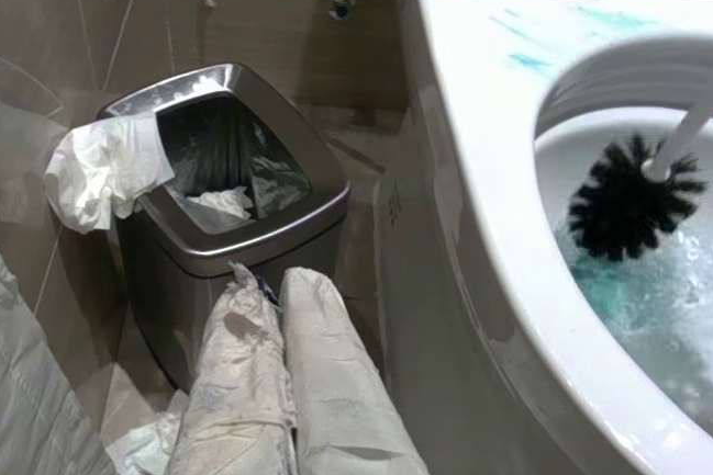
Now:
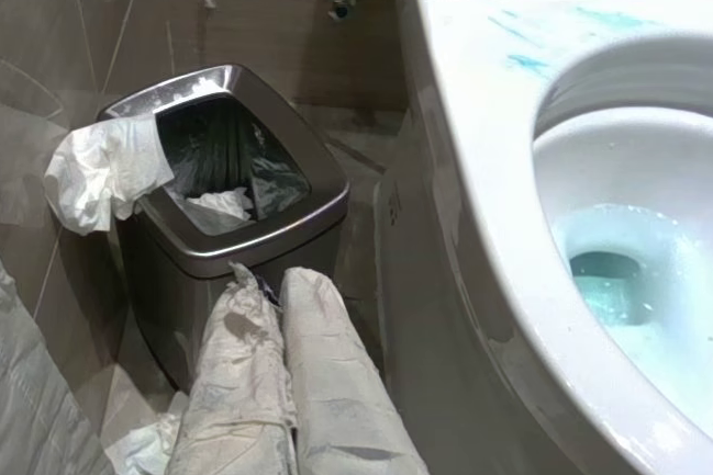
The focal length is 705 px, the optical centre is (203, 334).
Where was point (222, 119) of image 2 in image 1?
[222, 117]
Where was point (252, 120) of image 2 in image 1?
[252, 119]
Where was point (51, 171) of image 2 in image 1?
[51, 170]
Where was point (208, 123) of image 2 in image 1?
[208, 122]
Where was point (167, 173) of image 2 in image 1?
[167, 172]
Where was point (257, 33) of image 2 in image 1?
[257, 32]
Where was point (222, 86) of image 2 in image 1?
[223, 84]
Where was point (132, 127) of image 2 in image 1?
[132, 126]
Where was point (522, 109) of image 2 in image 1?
[524, 108]
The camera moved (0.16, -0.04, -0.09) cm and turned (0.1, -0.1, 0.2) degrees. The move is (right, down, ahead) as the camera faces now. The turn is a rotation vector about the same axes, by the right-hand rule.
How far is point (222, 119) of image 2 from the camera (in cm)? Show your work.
Match in image 1: (222, 117)
Lens distortion: small
With the camera's turn undone = (222, 117) rotated by (-0.1, 0.1, -0.2) degrees = (222, 118)
Disparity in y = 118 − 119 = -1 px, too small to triangulate
Depth by eye ≈ 71.7 cm
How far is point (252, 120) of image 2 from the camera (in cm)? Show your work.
Match in image 1: (252, 119)
Lens distortion: small
With the camera's turn undone = (252, 119) rotated by (-0.1, 0.1, -0.2) degrees = (252, 120)
Disparity in x = 252 − 252 = 0 px, too small to triangulate
Depth by eye ≈ 69.1 cm
